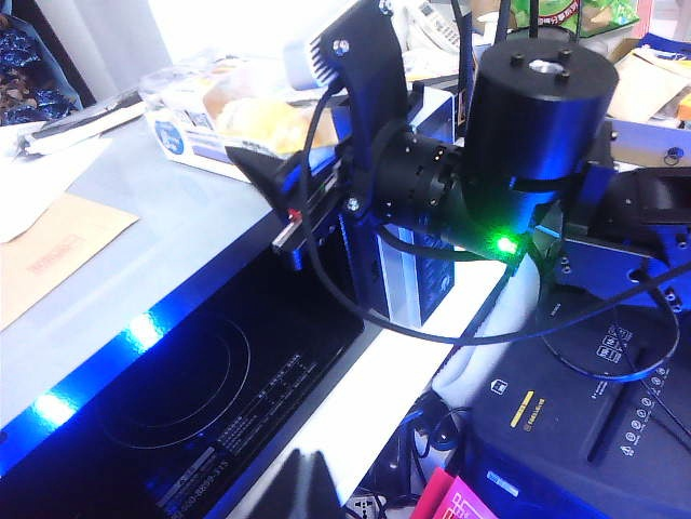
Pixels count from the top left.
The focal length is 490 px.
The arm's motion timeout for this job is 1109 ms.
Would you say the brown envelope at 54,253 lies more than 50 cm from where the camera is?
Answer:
no
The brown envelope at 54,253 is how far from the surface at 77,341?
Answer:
8.4 cm
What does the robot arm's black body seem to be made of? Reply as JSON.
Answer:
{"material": "metal"}
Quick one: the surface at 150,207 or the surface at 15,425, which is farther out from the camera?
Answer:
the surface at 150,207
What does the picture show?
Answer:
A black robot arm with a glowing green light reaches over a cluttered work area with a black cooktop, a grey surface holding papers and a package, and a dark box-shaped machine.
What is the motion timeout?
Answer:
The motion timeout is 1109 ms.
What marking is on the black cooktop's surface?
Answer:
Thin circular rings
